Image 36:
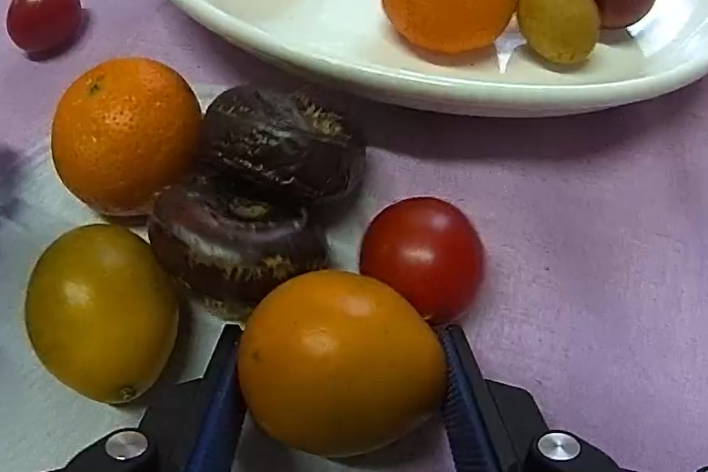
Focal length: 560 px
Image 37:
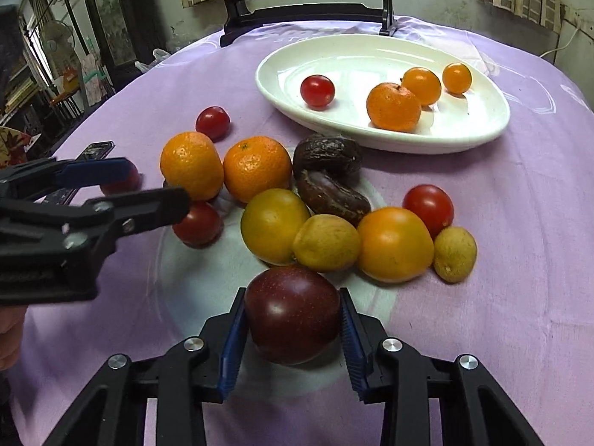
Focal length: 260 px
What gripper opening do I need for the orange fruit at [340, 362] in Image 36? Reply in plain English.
Width-wise, the orange fruit at [340, 362] in Image 36 comes in at 3.7 cm.

